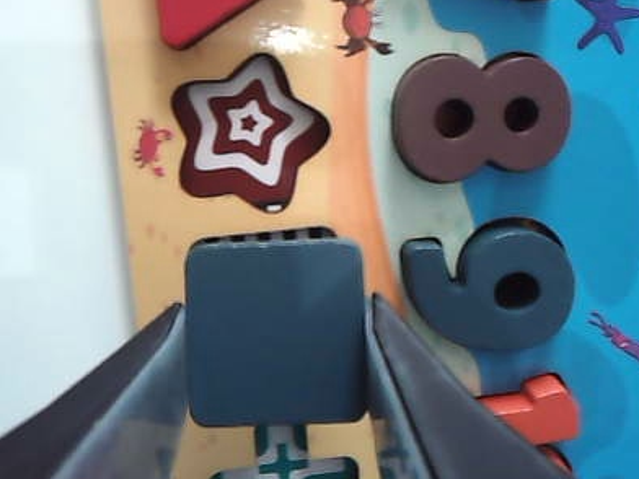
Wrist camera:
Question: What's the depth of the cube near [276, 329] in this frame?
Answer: Roughly 5.0 inches.

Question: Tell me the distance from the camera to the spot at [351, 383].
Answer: Roughly 5.0 inches.

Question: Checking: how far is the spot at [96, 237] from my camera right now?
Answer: Roughly 6.5 inches.

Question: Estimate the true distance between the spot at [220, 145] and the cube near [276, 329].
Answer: Roughly 2.0 inches.

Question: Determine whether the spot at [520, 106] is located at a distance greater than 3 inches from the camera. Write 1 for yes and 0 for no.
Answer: 1

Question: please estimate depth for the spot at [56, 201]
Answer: Roughly 6.3 inches.

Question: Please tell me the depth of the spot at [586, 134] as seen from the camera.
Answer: Roughly 6.5 inches.

